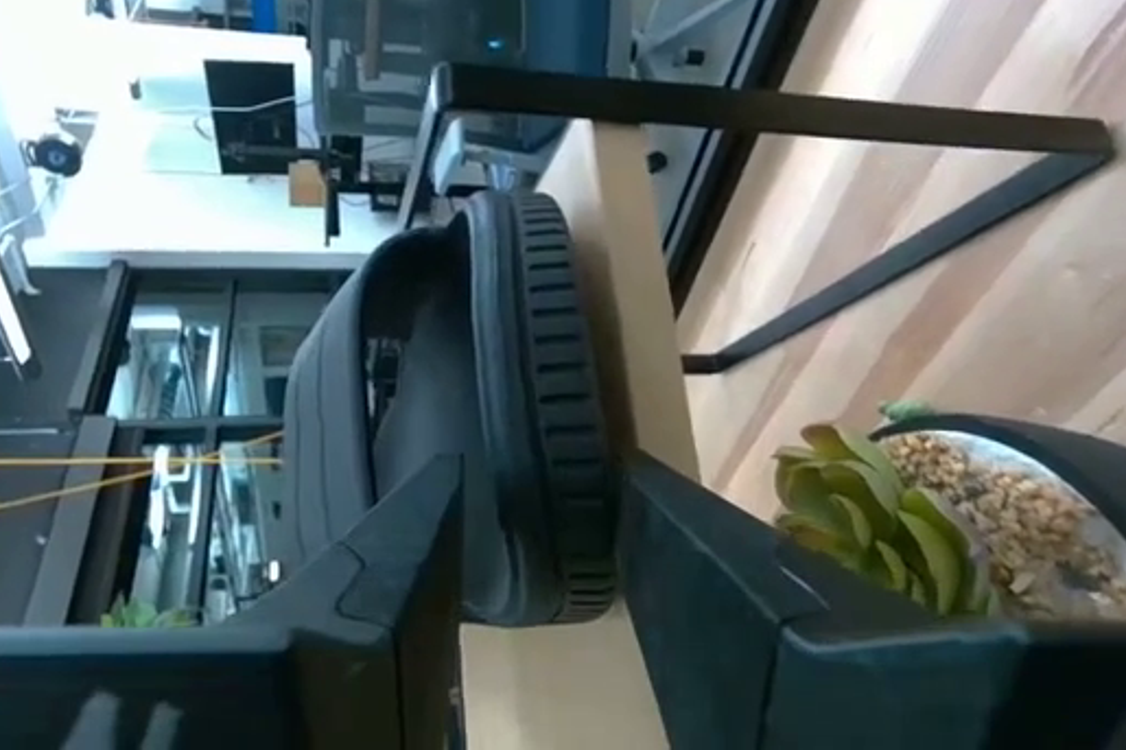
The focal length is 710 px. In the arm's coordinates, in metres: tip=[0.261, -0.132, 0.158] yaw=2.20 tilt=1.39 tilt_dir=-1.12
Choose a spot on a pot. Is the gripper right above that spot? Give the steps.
Pot: at (1013, 508)
Spot straight below the gripper: (547, 477)
Gap right in the picture ≈ -0.019 m (measured parallel to the ground, though from here the point appears right of the landing spot)
Gap up in the picture ≈ -0.021 m
Picture right, in the arm's axes = (cos(yaw), sin(yaw)) = (cos(2.20), sin(2.20)) = (-0.589, 0.808)
Picture up, in the arm's axes = (-sin(yaw), cos(yaw)) = (-0.808, -0.589)
Move = gap right × picture right + gap up × picture up = -0.019 × (-0.589, 0.808) + (-0.021) × (-0.808, -0.589) = (0.028, -0.003) m
New position = tip + move = (0.261, -0.132) + (0.028, -0.003) = (0.289, -0.135) m
Length of the move = √(0.028² + (-0.003)²) = 0.028 m
Lined up (within 0.02 m)? 0.028 ≥ 0.02, so no
